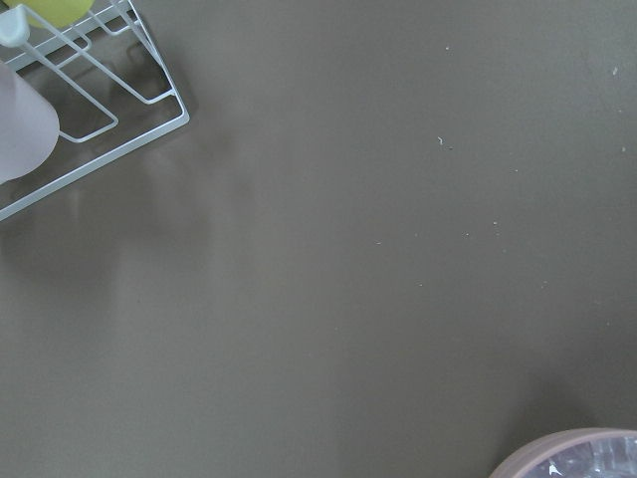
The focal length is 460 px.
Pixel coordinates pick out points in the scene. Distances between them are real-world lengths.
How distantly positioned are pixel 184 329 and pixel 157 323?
0.079 ft

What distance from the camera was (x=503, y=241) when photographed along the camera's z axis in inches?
15.36

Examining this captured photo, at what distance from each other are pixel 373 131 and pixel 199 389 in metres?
0.267

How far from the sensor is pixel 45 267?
410mm

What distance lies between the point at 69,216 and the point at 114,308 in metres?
0.094

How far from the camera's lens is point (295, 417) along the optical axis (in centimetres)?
38.0

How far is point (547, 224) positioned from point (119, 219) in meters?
0.370

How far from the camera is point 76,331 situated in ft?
1.314

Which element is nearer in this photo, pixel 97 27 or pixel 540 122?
pixel 540 122

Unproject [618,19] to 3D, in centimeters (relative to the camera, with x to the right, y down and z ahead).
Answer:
(26.8, -19.9, 41.0)

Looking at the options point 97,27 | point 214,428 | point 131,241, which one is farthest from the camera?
point 97,27

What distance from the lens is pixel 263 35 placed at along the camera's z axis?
0.428 metres

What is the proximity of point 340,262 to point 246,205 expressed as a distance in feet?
0.318

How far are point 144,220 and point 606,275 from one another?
396 mm

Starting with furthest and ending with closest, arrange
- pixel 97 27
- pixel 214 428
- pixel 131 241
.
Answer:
pixel 97 27, pixel 131 241, pixel 214 428

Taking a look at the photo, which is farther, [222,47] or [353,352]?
[222,47]

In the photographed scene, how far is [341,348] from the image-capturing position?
15.19 inches

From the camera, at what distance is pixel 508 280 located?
38.6 centimetres

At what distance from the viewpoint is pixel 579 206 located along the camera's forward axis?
39.0 centimetres

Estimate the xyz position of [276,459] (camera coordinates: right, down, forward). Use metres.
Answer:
(-0.035, 0.177, 0.376)

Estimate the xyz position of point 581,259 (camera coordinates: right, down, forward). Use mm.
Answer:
(218, 15, 384)

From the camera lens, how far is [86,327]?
1.314 feet
